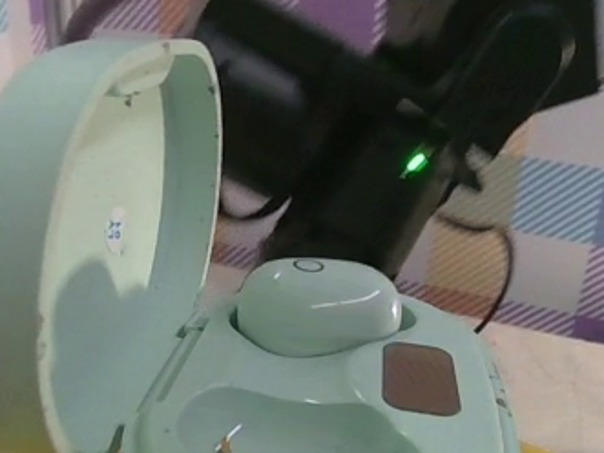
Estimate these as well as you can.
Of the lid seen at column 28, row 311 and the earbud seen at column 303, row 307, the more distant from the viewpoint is the earbud.
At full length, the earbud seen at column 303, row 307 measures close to 2.0 cm.
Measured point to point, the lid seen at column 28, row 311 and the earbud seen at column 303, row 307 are 3.5 cm apart.
